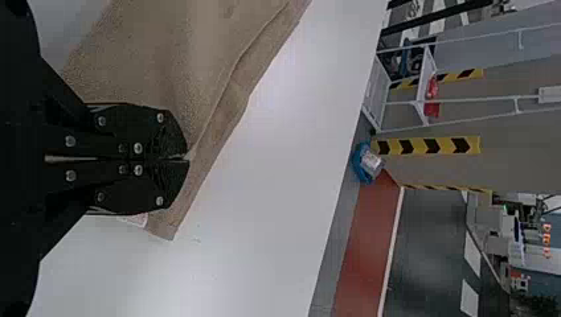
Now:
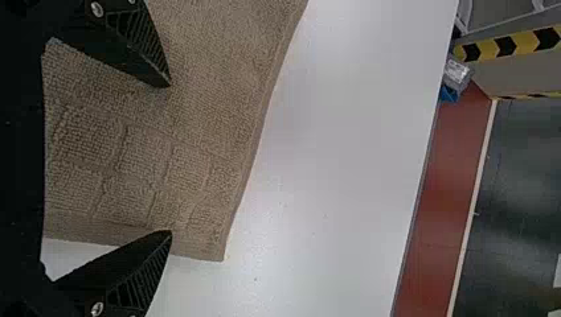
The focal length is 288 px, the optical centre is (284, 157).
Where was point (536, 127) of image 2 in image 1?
[434, 214]
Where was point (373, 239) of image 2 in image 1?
[295, 271]
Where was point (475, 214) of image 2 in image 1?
[388, 289]
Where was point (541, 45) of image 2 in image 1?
[429, 150]
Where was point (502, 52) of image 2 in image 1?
[404, 151]
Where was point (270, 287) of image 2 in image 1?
[224, 292]
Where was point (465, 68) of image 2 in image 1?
[378, 159]
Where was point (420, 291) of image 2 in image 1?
out of view
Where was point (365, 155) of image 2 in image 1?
[294, 209]
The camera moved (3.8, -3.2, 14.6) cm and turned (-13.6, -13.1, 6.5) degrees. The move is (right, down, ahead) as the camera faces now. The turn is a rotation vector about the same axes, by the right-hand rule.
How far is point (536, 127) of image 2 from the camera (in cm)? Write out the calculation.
Match in image 1: (434, 214)
Lens distortion: small
Without the rotation = (434, 214) rotated by (13.6, 13.1, -6.5) degrees = (531, 124)
Parallax in x = 531 - 536 = -5 px, too small to triangulate
Depth: about 337.6 cm
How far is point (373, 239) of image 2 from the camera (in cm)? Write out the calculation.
Match in image 1: (295, 271)
Lens distortion: small
Without the rotation = (295, 271) rotated by (13.6, 13.1, -6.5) degrees = (369, 195)
Parallax in y = 195 - 239 = -44 px
Pixels from centre = 195 - 157 = 38 px
Depth = (focal length * move down - pixels from centre * move ahead) / parallax = (288 * (-3.2) - 38 * 14.6) / (-44) = (-921.6 - 554.8) / (-44) = -1476.4 / (-44) = 33.6 cm
